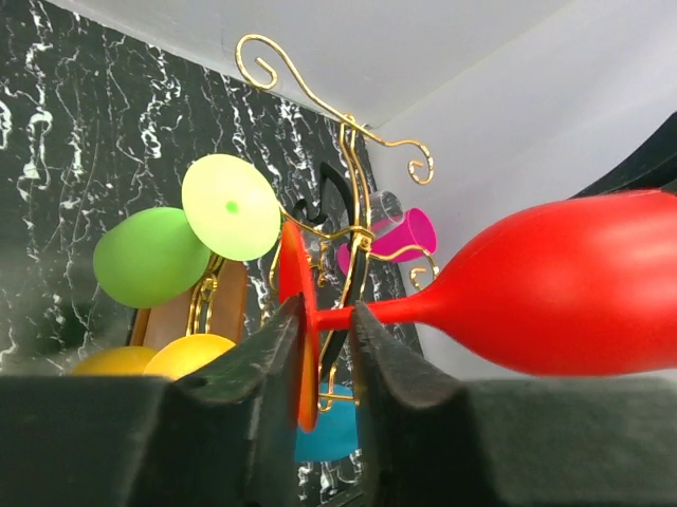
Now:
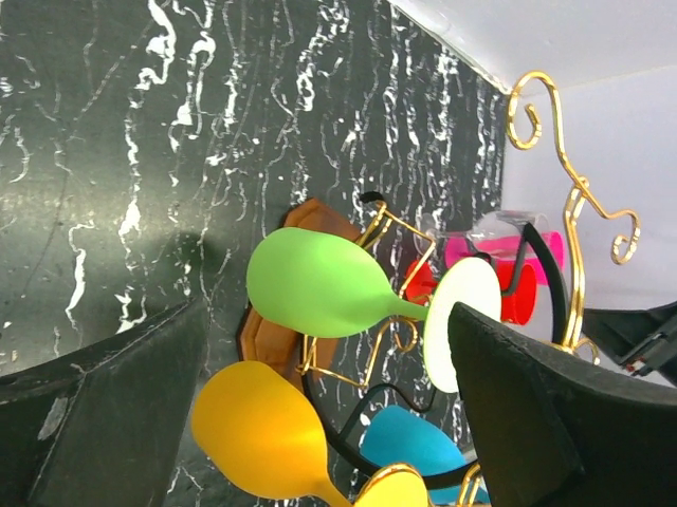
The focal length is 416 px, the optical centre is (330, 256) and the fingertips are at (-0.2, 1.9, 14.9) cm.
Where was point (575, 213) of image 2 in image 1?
[350, 143]
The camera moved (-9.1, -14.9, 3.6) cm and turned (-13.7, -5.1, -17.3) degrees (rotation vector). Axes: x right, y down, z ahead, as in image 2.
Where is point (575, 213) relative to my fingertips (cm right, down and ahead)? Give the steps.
Same point in image 1: (350, 143)
Lens distortion: small
Corrected for the turn = (350, 143) rotated by (13.7, 5.1, 17.3) degrees = (443, 45)
Shift in y = 45 - 213 = -168 px
Pixels from centre = 45 - 256 = -211 px
Depth = (focal length · move down - pixels from centre · move ahead) / shift = (416 · (-14.9) - (-211) · 3.6) / (-168) = (-6198.4 - (-759.6)) / (-168) = -5438.8 / (-168) = 32.4 cm
Right of the camera ≈ 19.3 cm
Down from the camera ≈ -3.4 cm
Offset = (right, down, depth) - fingertips = (19.3, -3.4, 32.4) - (-0.2, 1.9, 14.9) = (19.5, -5.3, 17.5) cm
Between the fingers? no
